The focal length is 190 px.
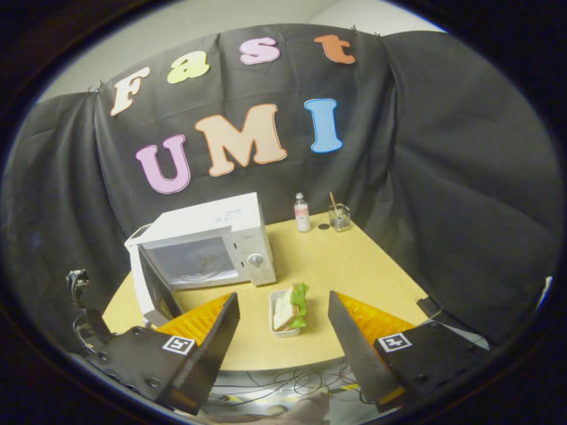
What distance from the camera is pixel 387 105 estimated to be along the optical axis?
760 mm

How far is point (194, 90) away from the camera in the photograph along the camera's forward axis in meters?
0.618

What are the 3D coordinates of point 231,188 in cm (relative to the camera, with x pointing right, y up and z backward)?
(-24.3, 13.0, -85.6)

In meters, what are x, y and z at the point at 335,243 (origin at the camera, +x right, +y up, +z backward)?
(0.207, -0.138, -0.723)

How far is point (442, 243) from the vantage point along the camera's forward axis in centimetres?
68.5

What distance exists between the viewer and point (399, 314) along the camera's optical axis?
35.1 centimetres

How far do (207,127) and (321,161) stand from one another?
55.6cm

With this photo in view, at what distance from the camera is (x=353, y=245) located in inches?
26.93

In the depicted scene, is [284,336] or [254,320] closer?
[284,336]

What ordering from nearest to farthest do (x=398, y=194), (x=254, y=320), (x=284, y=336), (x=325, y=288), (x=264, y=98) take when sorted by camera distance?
(x=284, y=336), (x=254, y=320), (x=325, y=288), (x=264, y=98), (x=398, y=194)

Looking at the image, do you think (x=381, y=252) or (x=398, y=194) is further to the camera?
(x=398, y=194)

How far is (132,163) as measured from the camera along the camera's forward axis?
70.5 cm

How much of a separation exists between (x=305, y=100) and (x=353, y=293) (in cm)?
87.6

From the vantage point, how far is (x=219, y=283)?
568 millimetres

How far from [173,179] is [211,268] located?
0.526 m

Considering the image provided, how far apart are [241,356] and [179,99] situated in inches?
43.20

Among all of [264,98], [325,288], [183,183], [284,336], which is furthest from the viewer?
[183,183]

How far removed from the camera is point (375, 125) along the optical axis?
31.83 inches

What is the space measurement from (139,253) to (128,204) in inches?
22.76

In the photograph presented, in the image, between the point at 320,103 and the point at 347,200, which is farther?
the point at 347,200

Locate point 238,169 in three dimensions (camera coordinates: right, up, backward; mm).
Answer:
(-203, 223, -821)

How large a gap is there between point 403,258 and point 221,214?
42.64 inches

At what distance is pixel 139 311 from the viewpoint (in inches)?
17.98
